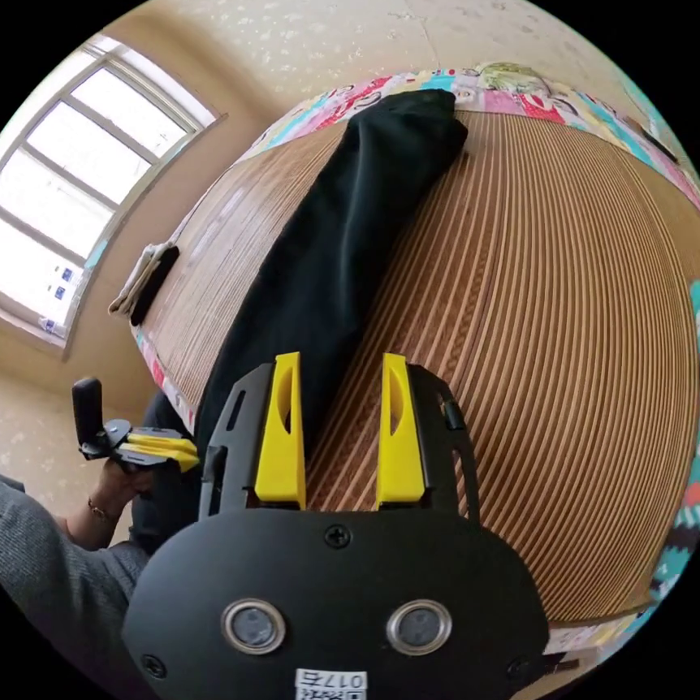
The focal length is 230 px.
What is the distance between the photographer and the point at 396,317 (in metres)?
0.21

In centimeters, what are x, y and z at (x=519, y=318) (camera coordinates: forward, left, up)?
(16.0, -14.2, 2.7)

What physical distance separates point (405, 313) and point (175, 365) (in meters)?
0.42

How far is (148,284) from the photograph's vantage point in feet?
1.94

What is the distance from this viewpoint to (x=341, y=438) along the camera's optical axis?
0.613 ft

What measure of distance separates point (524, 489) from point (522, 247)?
0.21 meters

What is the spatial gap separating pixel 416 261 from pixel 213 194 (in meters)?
1.03

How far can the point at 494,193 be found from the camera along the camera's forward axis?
0.696 feet

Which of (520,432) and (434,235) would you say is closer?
(520,432)

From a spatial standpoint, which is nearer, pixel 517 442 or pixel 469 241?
pixel 517 442

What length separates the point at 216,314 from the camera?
1.126 ft

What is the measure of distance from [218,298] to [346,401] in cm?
31.6

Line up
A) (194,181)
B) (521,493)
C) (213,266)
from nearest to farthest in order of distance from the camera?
1. (521,493)
2. (213,266)
3. (194,181)

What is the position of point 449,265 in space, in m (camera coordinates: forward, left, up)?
(0.203, -0.097, 0.082)

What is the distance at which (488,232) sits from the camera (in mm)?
198

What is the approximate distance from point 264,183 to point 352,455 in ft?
2.23

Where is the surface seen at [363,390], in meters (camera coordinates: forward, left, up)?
(0.195, -0.012, -0.035)

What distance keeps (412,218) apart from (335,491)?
298mm

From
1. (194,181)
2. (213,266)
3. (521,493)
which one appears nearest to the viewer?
(521,493)

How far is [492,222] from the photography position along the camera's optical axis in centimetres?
20.0

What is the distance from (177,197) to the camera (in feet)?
3.40

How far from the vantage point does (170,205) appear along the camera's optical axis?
1022mm
